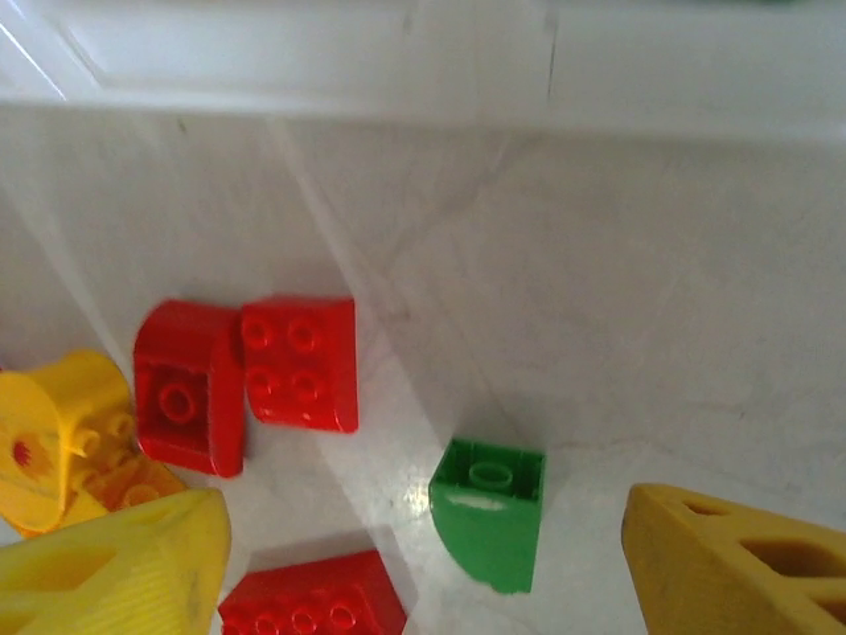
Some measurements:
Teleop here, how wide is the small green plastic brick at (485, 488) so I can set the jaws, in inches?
1.2 inches.

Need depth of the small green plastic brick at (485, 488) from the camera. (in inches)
5.9 inches.

